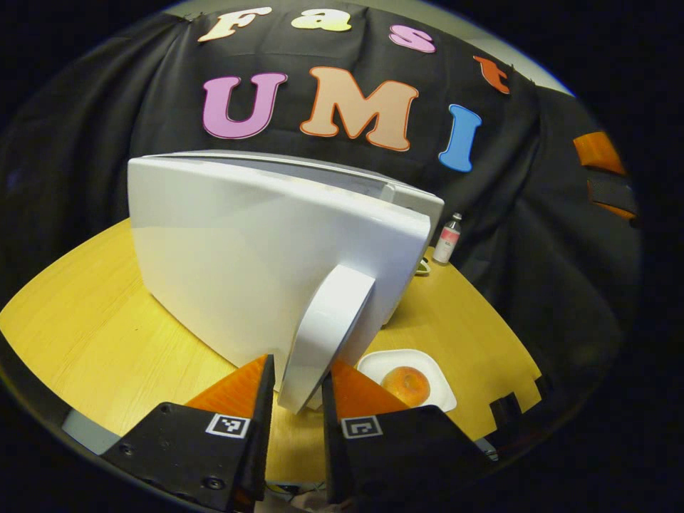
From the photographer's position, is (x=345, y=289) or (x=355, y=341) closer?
(x=345, y=289)

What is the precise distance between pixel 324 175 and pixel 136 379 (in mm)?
365

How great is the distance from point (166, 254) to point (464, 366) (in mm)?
473

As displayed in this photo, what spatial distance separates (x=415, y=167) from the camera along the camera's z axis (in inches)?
25.87

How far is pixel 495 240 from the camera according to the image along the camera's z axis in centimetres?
80.5

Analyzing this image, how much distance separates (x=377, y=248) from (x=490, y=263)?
0.995m

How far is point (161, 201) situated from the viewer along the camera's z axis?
14.9 centimetres

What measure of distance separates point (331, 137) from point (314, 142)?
5.5cm

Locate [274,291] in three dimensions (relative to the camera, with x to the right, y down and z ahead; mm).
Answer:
(-41, 25, 133)

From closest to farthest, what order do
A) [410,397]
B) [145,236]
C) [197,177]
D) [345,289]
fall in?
[345,289], [197,177], [145,236], [410,397]

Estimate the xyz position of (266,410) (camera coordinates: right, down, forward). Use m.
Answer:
(-0.030, 0.080, 0.077)

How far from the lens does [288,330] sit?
142 mm

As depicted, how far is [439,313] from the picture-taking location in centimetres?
44.5

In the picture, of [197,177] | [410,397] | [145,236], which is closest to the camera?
[197,177]

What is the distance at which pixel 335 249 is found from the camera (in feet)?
0.350

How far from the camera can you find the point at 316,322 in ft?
0.307

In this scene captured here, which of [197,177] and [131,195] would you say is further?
[131,195]

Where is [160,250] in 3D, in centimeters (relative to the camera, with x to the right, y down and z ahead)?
(-18.6, -0.8, 18.1)

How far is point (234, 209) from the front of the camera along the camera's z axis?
0.120 m

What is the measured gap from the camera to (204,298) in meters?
0.176

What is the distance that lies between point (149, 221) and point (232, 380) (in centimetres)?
20.0

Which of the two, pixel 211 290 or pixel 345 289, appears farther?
pixel 211 290

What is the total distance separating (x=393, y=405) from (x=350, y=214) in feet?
0.333
